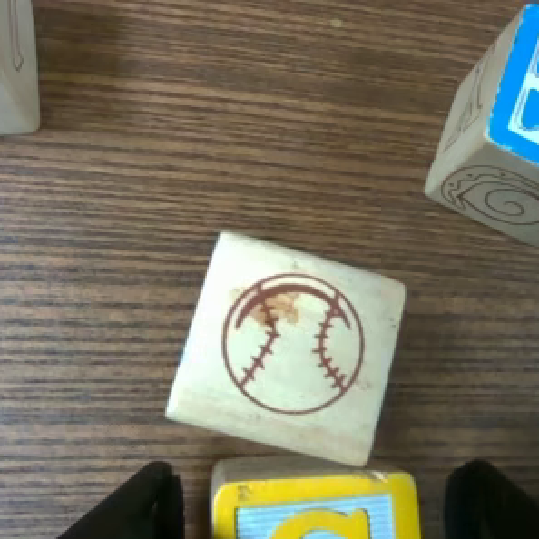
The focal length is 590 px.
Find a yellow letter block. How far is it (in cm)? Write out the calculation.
Pixel: (316, 519)
Opposite edges: (213, 532), (418, 532)
Apparent size = 418 - 213 = 205 px
True size ≈ 2.9 cm
Distance from the camera = focal length × true size / apparent size = 590 × 2.9 / 205 = 8.3 cm
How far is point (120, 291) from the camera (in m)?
0.113
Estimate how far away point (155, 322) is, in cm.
11.4
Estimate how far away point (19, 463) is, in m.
0.106
